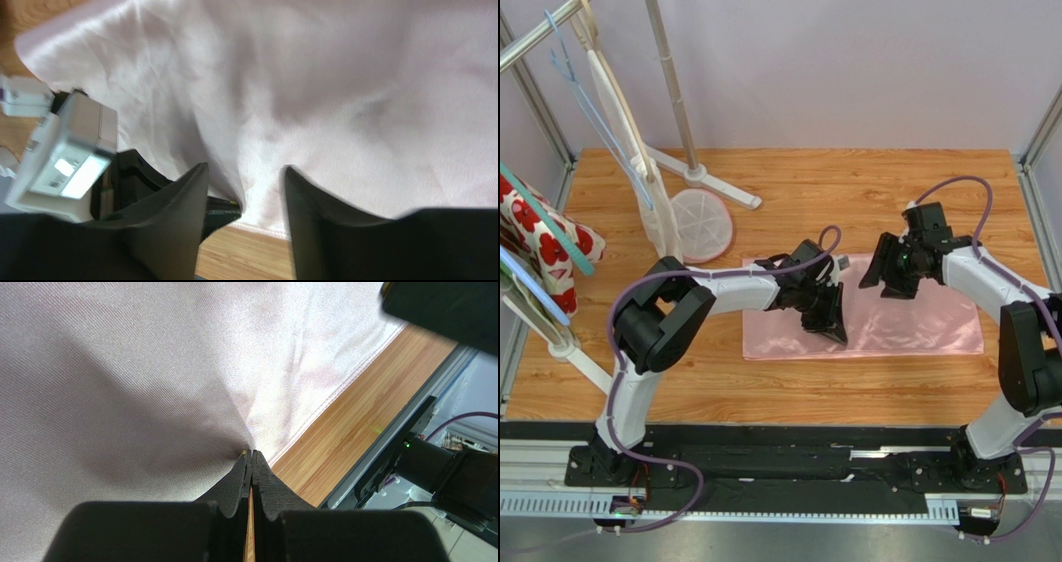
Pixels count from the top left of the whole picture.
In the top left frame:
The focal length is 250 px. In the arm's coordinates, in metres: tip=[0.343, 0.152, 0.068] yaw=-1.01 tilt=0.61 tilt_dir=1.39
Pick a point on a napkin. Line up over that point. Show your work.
Napkin: pixel (327, 87)
Where the gripper would land: (277, 131)
Error right in the picture ≈ 0.033 m
Error up in the picture ≈ 0.039 m
Picture right, in the arm's axes = (cos(yaw), sin(yaw)) = (cos(-1.01), sin(-1.01)) = (0.532, -0.847)
Picture up, in the arm's axes = (-sin(yaw), cos(yaw)) = (0.847, 0.532)
Move = error right × picture right + error up × picture up = 0.033 × (0.532, -0.847) + 0.039 × (0.847, 0.532) = (0.051, -0.007) m
New position = tip + move = (0.343, 0.152) + (0.051, -0.007) = (0.394, 0.145) m
Distance to move = √(0.051² + (-0.007)²) = 0.051 m
Lined up before the move (within 0.02 m)? 0.051 ≥ 0.02, so no
